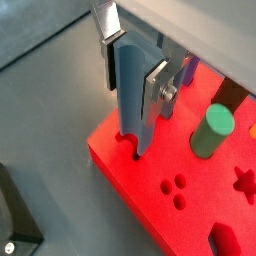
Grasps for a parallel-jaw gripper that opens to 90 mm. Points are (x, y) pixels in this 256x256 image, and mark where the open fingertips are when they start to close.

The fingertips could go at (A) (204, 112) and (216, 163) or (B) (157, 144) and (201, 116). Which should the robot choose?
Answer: A

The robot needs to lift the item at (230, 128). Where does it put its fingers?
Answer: [[190, 118], [226, 155]]

